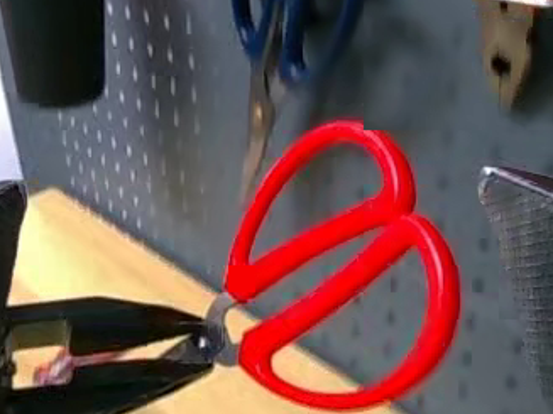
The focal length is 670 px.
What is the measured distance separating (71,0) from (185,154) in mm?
152

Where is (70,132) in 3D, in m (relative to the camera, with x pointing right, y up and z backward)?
(-0.208, 0.075, -0.653)

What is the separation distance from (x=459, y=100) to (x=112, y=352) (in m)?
0.19

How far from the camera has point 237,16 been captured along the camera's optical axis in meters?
0.34

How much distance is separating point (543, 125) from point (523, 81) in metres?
0.03

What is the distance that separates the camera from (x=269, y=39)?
0.33m

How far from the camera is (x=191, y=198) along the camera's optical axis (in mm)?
524

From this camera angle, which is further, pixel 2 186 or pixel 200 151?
pixel 200 151

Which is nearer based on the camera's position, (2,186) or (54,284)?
(2,186)

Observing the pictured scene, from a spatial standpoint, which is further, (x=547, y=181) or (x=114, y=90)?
(x=114, y=90)

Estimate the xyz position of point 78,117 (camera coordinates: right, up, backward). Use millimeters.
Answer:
(-190, 87, -624)

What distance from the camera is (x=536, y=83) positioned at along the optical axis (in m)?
0.29

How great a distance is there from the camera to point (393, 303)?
409 mm

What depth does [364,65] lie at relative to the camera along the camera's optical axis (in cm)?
34.4

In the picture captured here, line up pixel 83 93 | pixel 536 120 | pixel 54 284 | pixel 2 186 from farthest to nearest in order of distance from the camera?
pixel 54 284 → pixel 83 93 → pixel 536 120 → pixel 2 186

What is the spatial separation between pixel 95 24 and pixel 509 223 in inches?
14.41

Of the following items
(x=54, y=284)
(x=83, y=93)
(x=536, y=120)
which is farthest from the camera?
(x=54, y=284)

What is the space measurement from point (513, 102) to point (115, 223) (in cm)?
43.8

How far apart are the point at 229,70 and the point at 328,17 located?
0.380ft

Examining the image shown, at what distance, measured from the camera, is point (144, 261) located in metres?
0.56

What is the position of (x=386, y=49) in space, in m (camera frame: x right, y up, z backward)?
(0.053, 0.077, -0.331)

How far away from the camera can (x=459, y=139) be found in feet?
1.06

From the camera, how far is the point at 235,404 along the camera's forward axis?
0.43 meters
